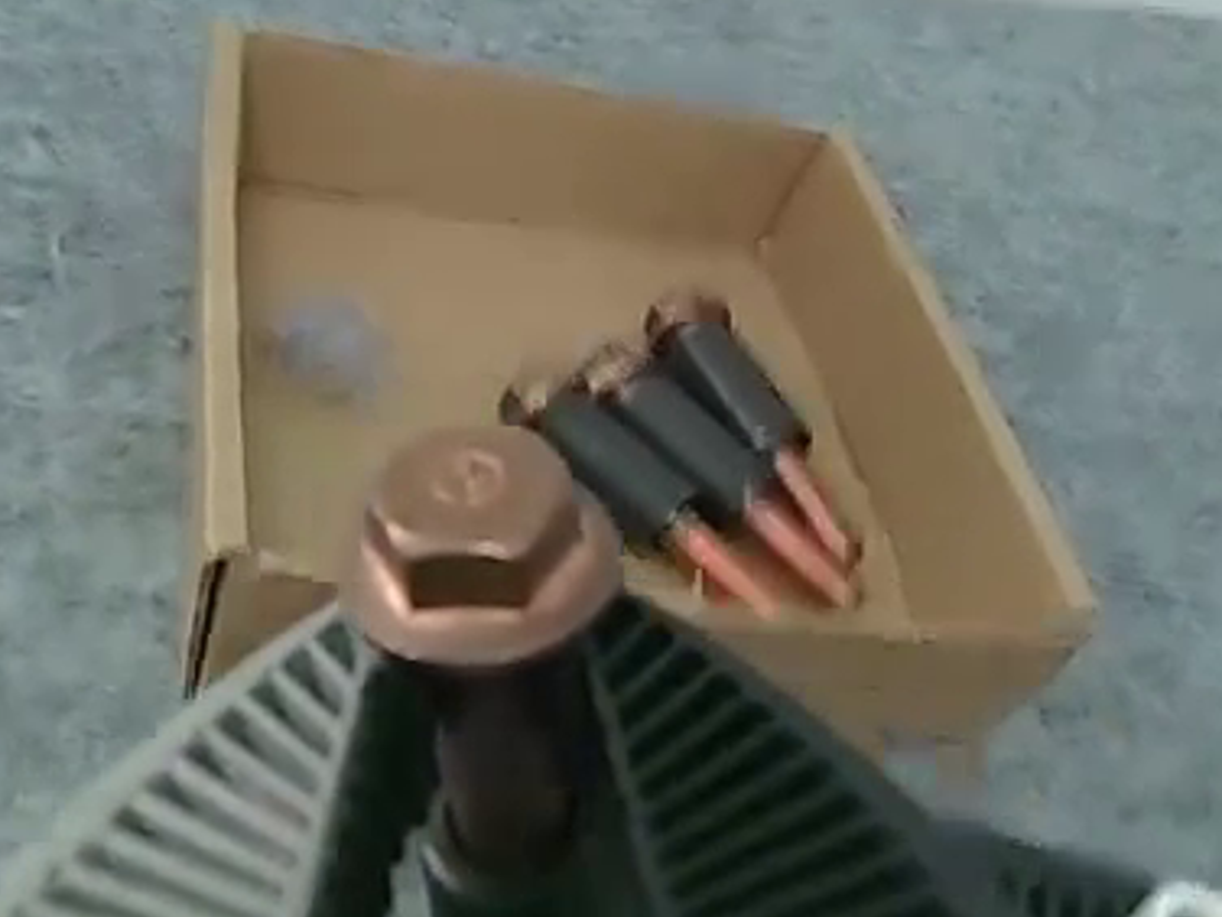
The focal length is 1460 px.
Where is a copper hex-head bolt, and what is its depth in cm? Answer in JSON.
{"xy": [482, 567], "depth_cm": 10.9}
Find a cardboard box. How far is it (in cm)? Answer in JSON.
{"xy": [505, 212], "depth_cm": 40.6}
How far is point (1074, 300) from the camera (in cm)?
44.6
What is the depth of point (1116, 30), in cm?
58.4
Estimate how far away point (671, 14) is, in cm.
50.2
